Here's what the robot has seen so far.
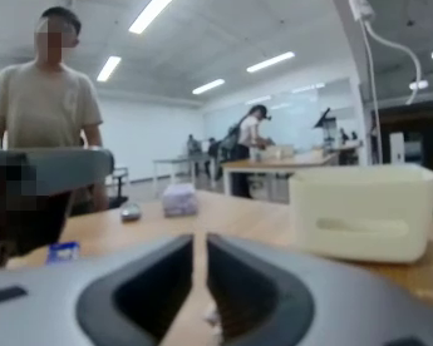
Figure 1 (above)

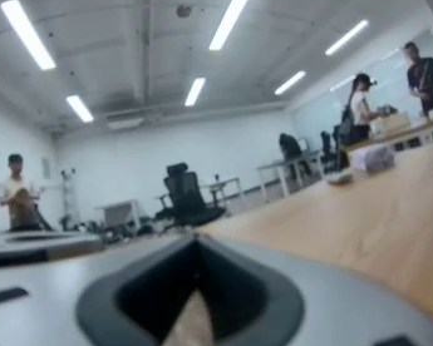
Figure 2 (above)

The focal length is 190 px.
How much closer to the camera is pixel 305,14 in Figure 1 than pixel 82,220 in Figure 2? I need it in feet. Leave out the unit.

4.5

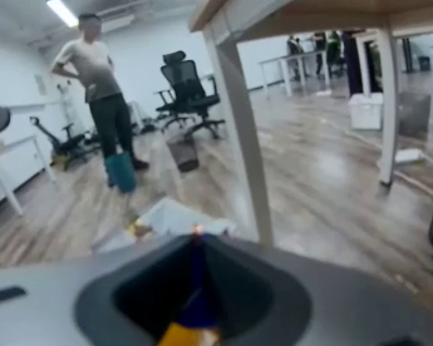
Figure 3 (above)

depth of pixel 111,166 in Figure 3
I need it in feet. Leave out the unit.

4.3

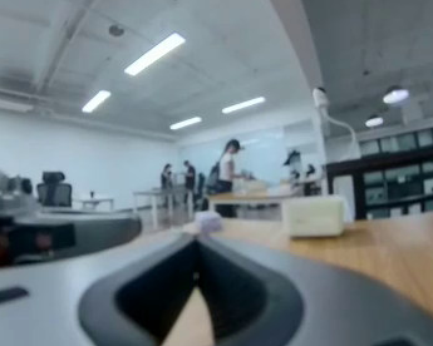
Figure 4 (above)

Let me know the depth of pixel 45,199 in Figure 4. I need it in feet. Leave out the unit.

5.9

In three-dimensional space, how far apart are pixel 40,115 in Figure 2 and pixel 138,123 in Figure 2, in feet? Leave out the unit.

8.5

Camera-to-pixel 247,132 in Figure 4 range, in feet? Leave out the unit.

19.2

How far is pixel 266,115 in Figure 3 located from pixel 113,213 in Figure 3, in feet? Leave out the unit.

6.9

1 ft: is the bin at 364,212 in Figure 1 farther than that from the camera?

no

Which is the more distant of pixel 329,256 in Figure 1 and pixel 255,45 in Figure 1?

pixel 255,45 in Figure 1

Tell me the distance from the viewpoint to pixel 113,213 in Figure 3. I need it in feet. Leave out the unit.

3.8

